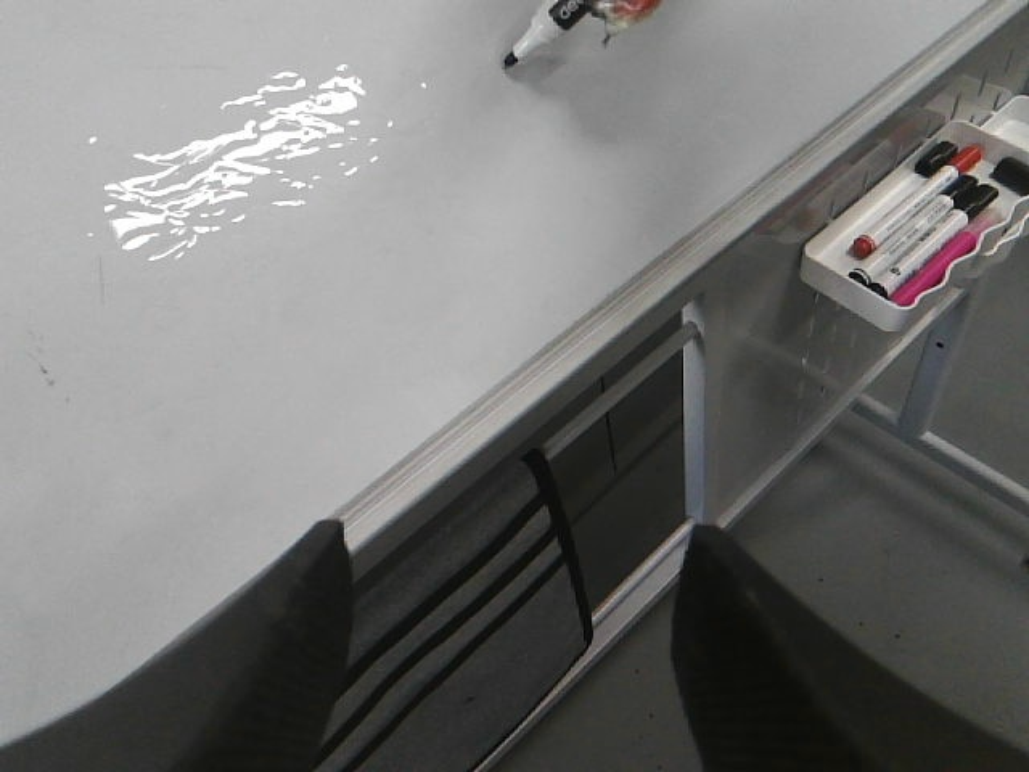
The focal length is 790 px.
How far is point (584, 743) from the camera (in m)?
1.022
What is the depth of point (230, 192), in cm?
29.5
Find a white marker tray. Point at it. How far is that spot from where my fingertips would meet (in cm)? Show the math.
Where the fingertips would meet: pixel (513, 579), depth ≈ 11.6 cm
White marker tray: pixel (820, 258), depth ≈ 55.7 cm
Forward = object depth - fingertip depth = 55.7 - 11.6 = 44.1 cm
Right of the fingertips ≈ 21.4 cm
Down from the fingertips ≈ -10.0 cm
Distance = √(forward² + right² + down²) = √(44.1² + 21.4² + (-10.0)²) = 50.0 cm
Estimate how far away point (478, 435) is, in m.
0.348
